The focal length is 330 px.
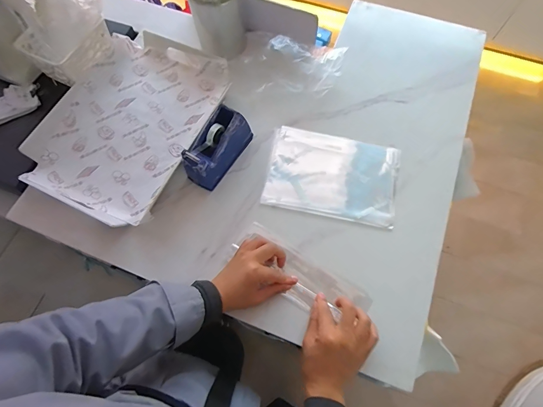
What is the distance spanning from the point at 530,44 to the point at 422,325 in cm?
192.1

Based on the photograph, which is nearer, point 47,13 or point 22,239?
point 47,13

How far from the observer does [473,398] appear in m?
1.206

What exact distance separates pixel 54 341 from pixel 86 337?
3.8 centimetres

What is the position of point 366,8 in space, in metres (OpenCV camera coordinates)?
(0.214, -0.441, 0.739)

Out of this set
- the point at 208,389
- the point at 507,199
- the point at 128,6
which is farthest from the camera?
the point at 507,199

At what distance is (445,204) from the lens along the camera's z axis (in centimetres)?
56.3

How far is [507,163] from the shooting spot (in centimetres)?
168.7

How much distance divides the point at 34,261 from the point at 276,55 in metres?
1.524

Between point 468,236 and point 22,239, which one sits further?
point 22,239

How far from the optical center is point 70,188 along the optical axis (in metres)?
0.576

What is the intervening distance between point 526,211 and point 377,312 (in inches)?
51.28

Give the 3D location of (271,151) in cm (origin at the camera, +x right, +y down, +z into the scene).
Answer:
(0.0, -9.7, 61.1)

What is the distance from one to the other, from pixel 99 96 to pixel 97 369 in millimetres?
520

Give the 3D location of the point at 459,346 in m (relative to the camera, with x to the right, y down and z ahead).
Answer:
(0.716, 0.546, 1.259)

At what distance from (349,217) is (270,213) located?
13.8 cm

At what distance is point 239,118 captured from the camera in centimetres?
55.0

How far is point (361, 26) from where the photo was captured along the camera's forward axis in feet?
2.345

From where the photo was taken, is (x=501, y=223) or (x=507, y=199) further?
(x=507, y=199)

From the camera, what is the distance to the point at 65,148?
2.000 feet

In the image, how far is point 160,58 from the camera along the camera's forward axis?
0.687 metres

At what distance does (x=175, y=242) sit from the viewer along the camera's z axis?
545 millimetres

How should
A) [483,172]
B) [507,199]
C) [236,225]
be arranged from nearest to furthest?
1. [236,225]
2. [507,199]
3. [483,172]
